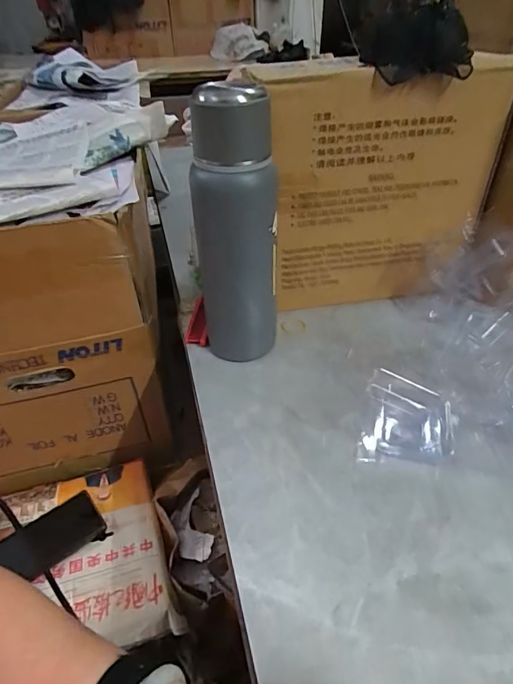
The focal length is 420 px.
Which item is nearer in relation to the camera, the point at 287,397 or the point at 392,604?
the point at 392,604

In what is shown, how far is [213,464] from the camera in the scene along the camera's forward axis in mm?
390

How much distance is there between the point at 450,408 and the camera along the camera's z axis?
426mm

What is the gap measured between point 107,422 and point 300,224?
0.424 metres

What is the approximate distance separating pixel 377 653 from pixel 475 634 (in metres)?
0.068

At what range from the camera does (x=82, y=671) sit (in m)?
0.250

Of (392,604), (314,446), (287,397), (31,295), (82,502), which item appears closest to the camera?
(392,604)

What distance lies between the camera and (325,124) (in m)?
0.440

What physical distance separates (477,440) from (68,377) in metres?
0.512

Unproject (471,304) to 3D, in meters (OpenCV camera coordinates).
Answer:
(0.268, -0.047, 0.526)

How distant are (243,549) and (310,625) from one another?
69 millimetres

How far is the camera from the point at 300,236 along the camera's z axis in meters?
0.515

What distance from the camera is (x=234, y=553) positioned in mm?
326

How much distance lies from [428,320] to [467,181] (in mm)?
171

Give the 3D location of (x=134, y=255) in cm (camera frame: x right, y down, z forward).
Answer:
(-14.9, -10.6, 51.9)

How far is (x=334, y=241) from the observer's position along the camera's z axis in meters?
0.529

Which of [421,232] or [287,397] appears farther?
[421,232]

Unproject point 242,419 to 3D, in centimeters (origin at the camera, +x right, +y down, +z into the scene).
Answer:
(-1.4, 8.0, 43.5)

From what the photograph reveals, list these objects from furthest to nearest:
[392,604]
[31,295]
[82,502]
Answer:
[82,502]
[31,295]
[392,604]

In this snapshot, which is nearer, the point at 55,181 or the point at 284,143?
the point at 284,143

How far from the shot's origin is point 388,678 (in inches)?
10.45

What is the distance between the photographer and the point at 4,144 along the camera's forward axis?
2.503 ft

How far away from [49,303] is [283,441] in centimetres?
33.0
